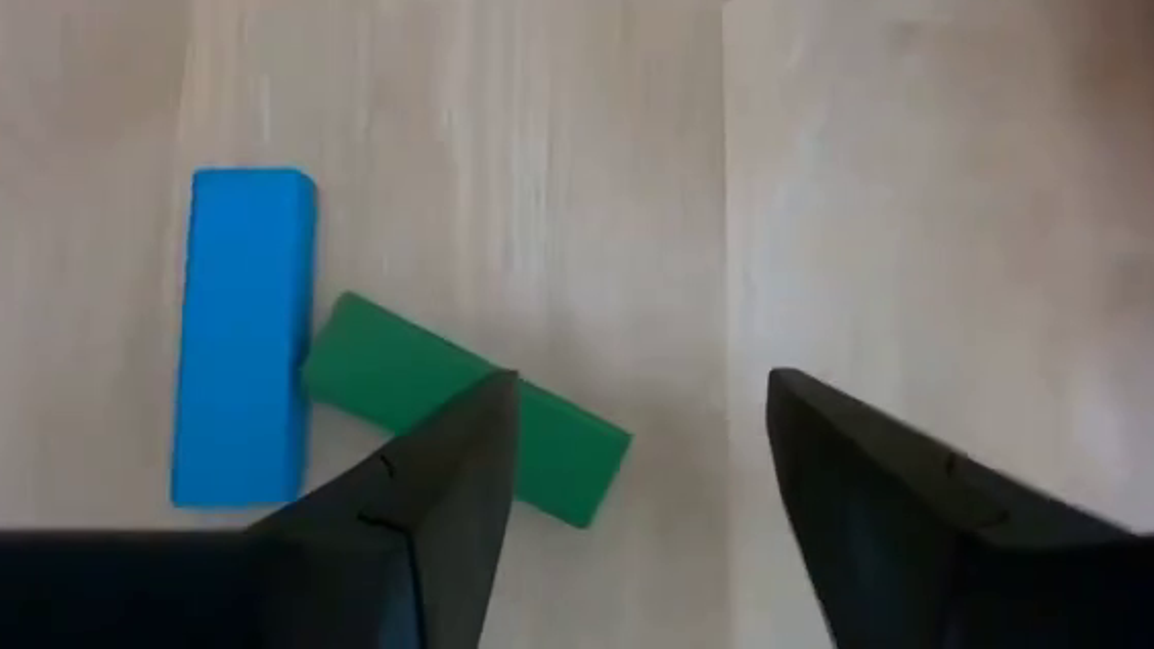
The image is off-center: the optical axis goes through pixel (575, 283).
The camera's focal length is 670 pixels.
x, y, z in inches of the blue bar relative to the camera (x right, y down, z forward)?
-2.9, 1.0, 5.6
